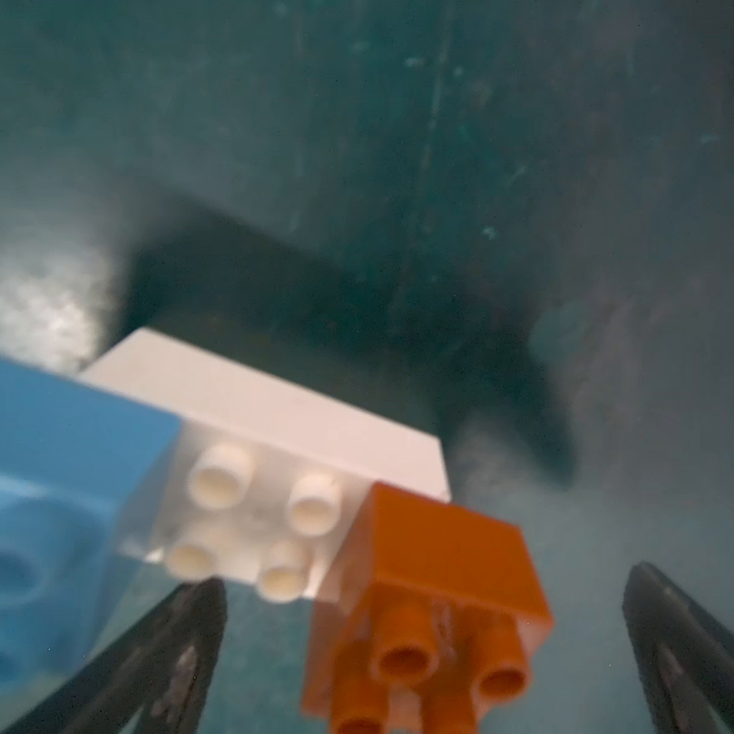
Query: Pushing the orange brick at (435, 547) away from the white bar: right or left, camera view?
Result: right
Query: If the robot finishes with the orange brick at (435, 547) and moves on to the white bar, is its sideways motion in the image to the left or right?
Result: left
